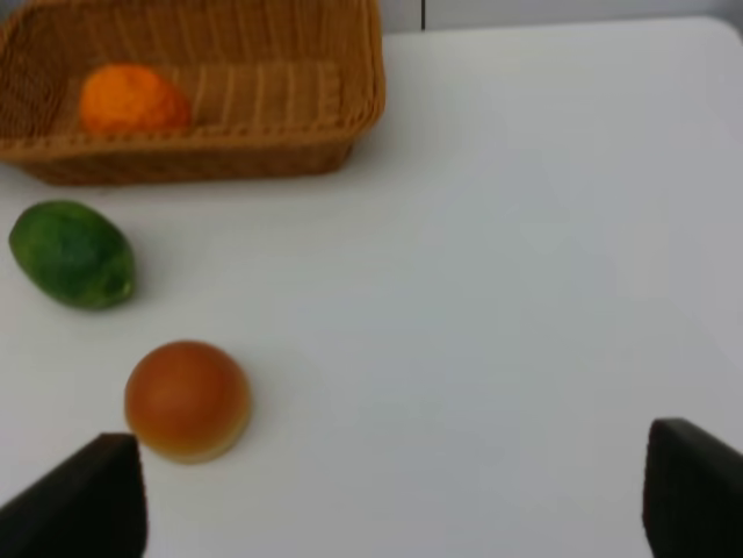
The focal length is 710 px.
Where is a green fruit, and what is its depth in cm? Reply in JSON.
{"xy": [73, 255], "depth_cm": 42.3}
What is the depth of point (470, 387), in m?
0.418
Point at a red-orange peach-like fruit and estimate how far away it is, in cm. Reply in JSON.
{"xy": [187, 399], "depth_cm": 36.5}
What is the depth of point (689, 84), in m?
0.589
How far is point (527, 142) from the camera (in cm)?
54.9
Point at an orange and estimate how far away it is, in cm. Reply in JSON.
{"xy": [131, 100], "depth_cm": 47.2}
